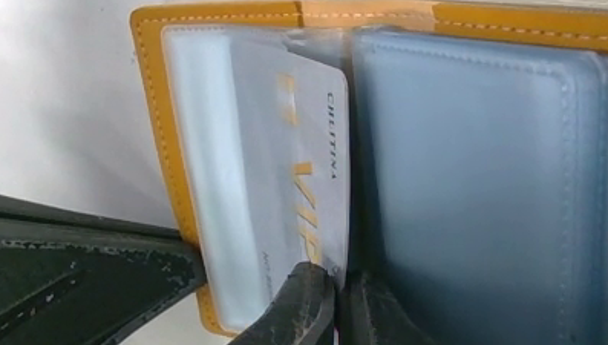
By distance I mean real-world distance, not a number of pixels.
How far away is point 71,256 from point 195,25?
0.074 metres

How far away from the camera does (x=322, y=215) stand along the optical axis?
14.7 centimetres

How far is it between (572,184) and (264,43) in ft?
0.246

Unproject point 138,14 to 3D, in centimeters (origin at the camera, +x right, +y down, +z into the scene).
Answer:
(-4.5, -4.3, 18.8)

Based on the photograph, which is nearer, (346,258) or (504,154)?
(504,154)

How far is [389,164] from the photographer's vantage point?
0.132 meters

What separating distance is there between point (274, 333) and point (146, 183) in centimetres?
13.8

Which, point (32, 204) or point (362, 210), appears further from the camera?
point (32, 204)

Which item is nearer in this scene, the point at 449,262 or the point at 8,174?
the point at 449,262

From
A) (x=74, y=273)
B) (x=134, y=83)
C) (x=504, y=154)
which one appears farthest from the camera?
(x=134, y=83)

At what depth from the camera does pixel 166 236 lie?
0.684 ft

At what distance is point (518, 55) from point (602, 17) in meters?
0.014

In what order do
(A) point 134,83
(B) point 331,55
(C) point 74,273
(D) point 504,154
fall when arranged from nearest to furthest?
1. (D) point 504,154
2. (B) point 331,55
3. (C) point 74,273
4. (A) point 134,83

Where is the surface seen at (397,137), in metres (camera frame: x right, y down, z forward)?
(0.018, -0.007, 0.128)

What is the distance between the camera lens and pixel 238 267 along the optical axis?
196mm

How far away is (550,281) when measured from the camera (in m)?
0.113

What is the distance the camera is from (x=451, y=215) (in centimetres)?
12.4

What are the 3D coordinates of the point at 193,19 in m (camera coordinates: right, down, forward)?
(-0.028, -0.039, 0.174)

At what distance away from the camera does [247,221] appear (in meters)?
0.185

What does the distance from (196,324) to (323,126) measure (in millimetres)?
120

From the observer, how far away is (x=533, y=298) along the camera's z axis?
11.7 centimetres

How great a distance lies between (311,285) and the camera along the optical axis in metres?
0.128

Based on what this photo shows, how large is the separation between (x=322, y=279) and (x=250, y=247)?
0.057m
